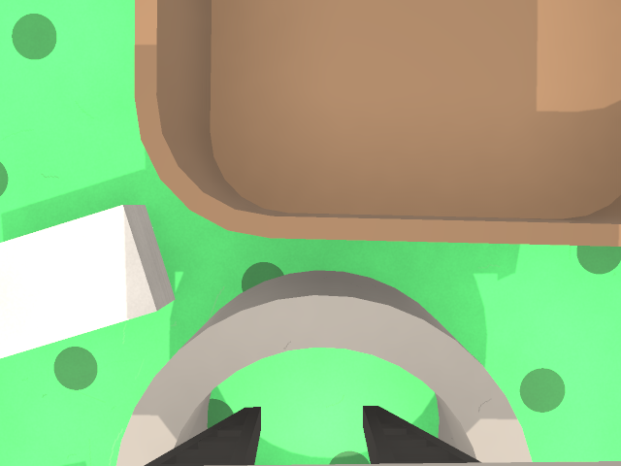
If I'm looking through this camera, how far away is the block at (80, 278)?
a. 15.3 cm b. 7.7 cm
a
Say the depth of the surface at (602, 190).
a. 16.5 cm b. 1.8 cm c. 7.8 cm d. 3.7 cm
a
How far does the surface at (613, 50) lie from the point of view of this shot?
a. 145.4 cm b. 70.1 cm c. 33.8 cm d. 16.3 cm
d
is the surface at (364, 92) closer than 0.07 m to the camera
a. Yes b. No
b
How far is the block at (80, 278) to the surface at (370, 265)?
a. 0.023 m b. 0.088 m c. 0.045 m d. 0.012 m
b
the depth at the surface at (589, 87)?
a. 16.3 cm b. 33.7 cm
a
